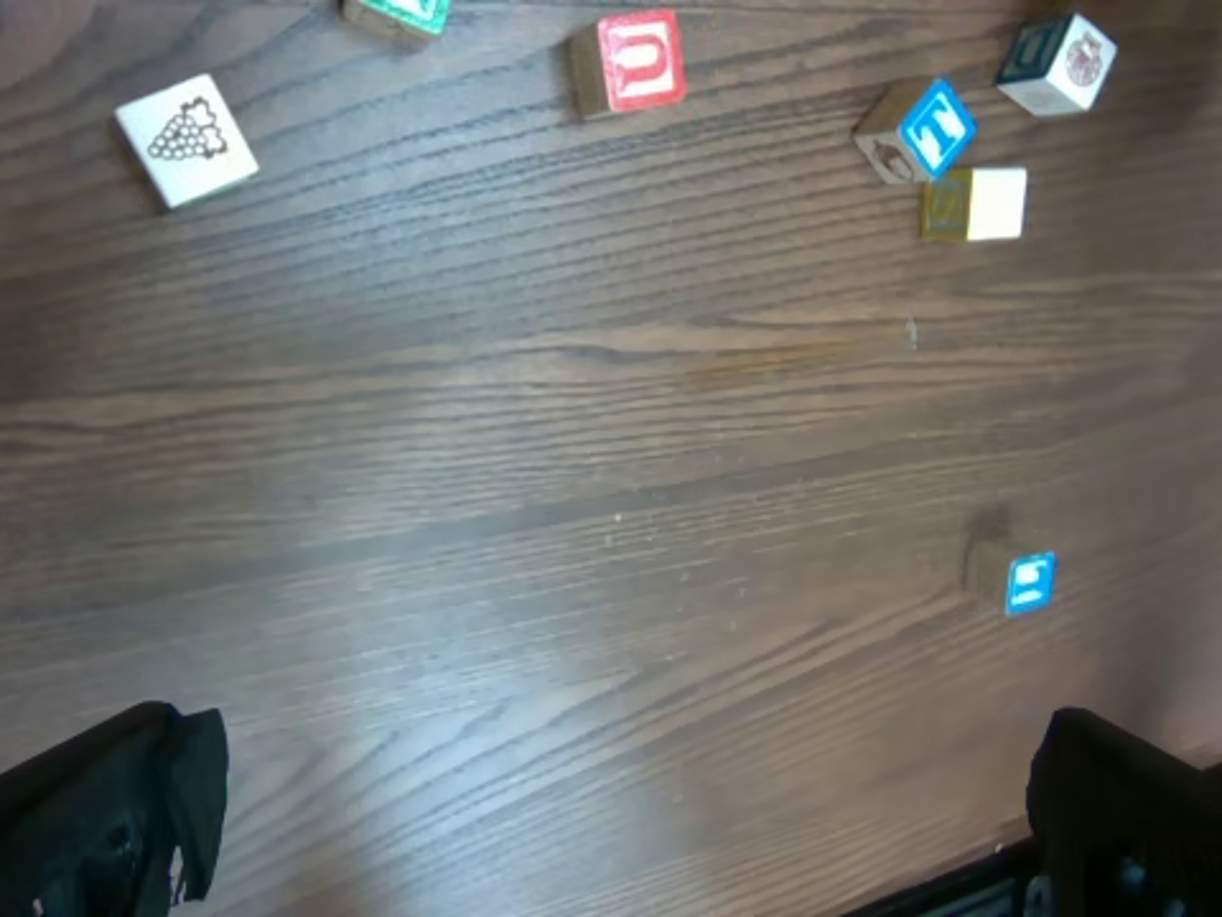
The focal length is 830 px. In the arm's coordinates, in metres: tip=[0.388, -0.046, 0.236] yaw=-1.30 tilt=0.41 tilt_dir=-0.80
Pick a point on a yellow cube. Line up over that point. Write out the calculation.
Yellow cube: at (973, 212)
Where the gripper would land: (359, 390)
Offset right in the picture ≈ 0.259 m
Offset up in the picture ≈ 0.071 m
Picture right, in the arm's axes = (cos(yaw), sin(yaw)) = (cos(-1.30), sin(-1.30)) = (0.267, -0.964)
Picture up, in the arm's axes = (-sin(yaw), cos(yaw)) = (0.964, 0.267)
Move = offset right × picture right + offset up × picture up = 0.259 × (0.267, -0.964) + 0.071 × (0.964, 0.267) = (0.138, -0.231) m
New position = tip + move = (0.388, -0.046) + (0.138, -0.231) = (0.526, -0.277) m
Distance to move = √(0.138² + (-0.231)²) = 0.269 m
Lined up already (within 0.02 m)? 0.269 ≥ 0.02, so no
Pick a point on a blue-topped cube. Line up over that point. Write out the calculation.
Blue-topped cube: at (915, 131)
Where the gripper would land: (359, 390)
Offset right in the picture ≈ 0.222 m
Offset up in the picture ≈ 0.102 m
Picture right, in the arm's axes = (cos(yaw), sin(yaw)) = (cos(-1.30), sin(-1.30)) = (0.267, -0.964)
Picture up, in the arm's axes = (-sin(yaw), cos(yaw)) = (0.964, 0.267)
Move = offset right × picture right + offset up × picture up = 0.222 × (0.267, -0.964) + 0.102 × (0.964, 0.267) = (0.158, -0.187) m
New position = tip + move = (0.388, -0.046) + (0.158, -0.187) = (0.546, -0.233) m
Distance to move = √(0.158² + (-0.187)²) = 0.245 m
Lined up already (within 0.02 m)? 0.245 ≥ 0.02, so no
